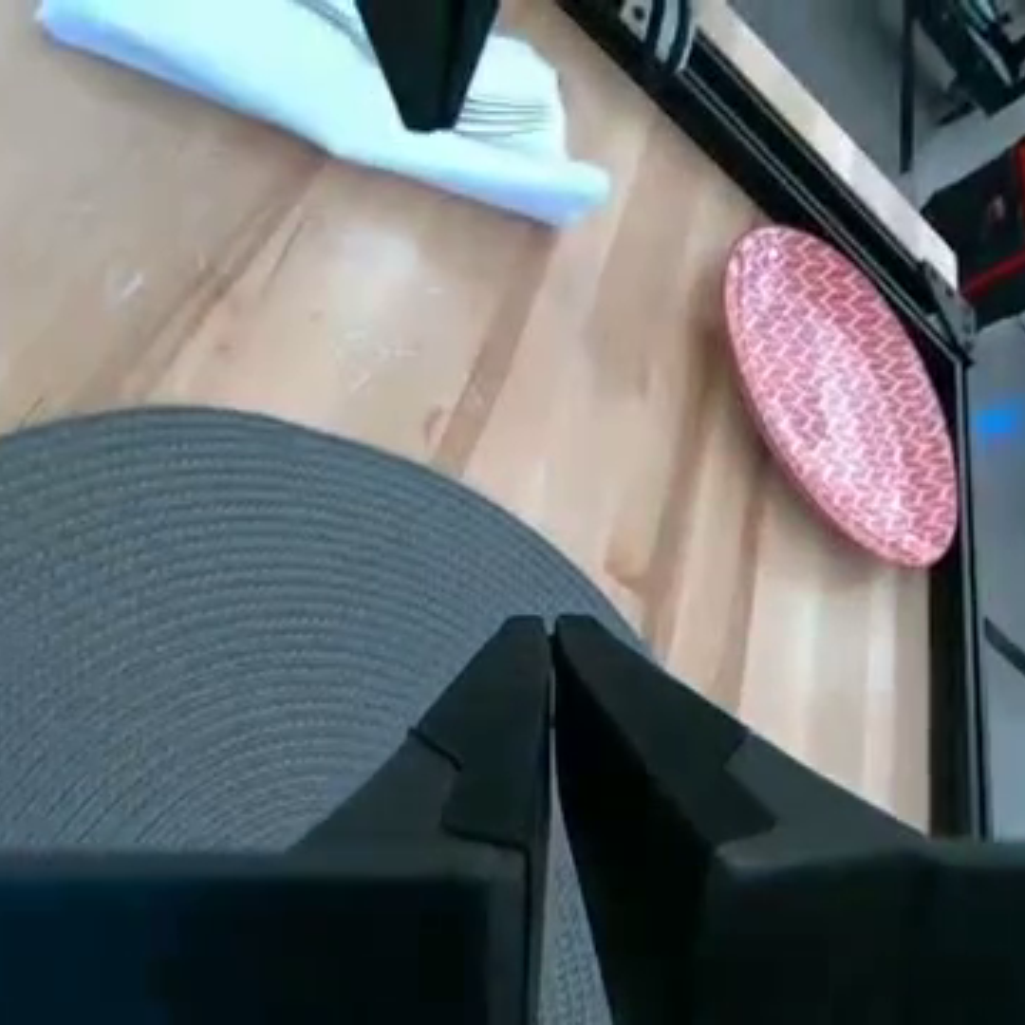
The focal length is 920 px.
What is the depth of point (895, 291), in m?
0.558
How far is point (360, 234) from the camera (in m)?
0.347
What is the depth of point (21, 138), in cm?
27.7
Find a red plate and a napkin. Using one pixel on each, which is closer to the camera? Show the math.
Red plate: pixel (827, 360), depth ≈ 50.2 cm
Napkin: pixel (257, 55), depth ≈ 33.6 cm
Comparison: 33.6 < 50.2
Answer: napkin
